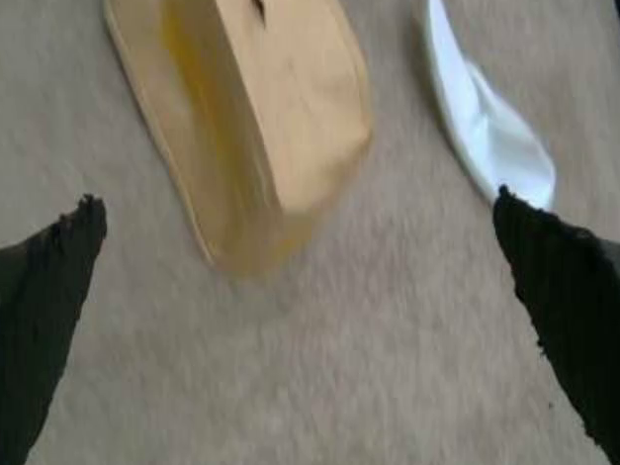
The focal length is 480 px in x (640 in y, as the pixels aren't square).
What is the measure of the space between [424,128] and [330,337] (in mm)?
209

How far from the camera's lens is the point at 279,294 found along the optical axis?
0.318m

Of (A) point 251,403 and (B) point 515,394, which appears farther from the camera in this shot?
(B) point 515,394

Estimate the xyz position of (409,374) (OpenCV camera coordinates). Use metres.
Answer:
(0.079, 0.085, 0.398)

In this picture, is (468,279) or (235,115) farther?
(468,279)

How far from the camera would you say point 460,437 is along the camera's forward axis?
1.415 ft

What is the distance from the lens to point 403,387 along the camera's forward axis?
39.0 cm

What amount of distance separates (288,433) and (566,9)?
810 millimetres

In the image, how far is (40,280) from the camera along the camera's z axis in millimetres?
89

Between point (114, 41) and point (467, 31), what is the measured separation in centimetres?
44.6

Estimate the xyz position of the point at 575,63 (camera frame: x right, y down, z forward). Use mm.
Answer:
(437, -211, 836)

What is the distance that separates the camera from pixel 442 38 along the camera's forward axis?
463mm

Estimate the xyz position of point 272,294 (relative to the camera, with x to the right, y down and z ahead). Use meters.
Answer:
(-0.025, 0.030, 0.314)

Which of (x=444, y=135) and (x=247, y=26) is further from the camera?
(x=444, y=135)

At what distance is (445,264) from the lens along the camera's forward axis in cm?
46.2

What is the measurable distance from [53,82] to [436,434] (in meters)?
0.344

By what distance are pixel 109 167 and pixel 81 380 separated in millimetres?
84

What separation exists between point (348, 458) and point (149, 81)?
226 millimetres

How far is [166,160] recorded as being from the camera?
269 mm

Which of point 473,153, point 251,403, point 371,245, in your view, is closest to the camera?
point 251,403

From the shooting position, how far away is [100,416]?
8.96 inches

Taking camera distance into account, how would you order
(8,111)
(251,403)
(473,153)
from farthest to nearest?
1. (473,153)
2. (251,403)
3. (8,111)

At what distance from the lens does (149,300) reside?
0.837ft
